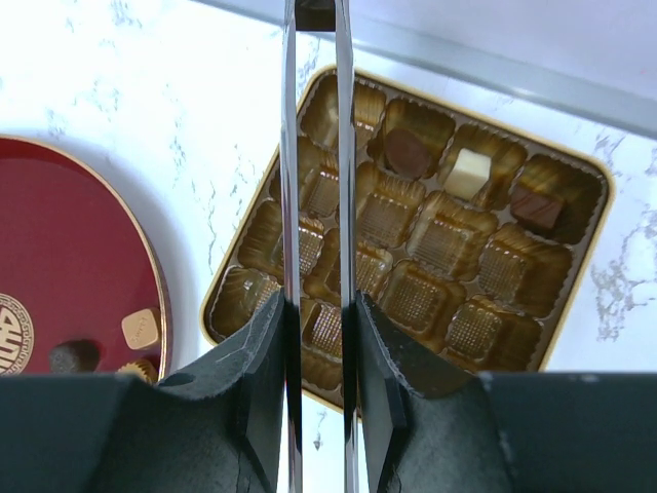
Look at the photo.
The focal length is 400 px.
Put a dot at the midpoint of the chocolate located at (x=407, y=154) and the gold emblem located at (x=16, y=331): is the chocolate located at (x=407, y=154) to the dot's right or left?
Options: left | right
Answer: right
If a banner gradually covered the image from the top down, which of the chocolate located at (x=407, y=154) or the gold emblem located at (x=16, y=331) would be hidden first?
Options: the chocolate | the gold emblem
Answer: the chocolate
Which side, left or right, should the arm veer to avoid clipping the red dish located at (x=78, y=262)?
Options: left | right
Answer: right
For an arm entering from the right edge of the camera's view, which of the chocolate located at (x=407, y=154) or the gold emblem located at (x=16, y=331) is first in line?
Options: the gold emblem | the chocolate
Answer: the chocolate
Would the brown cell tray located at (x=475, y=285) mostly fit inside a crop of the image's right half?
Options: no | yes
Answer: yes
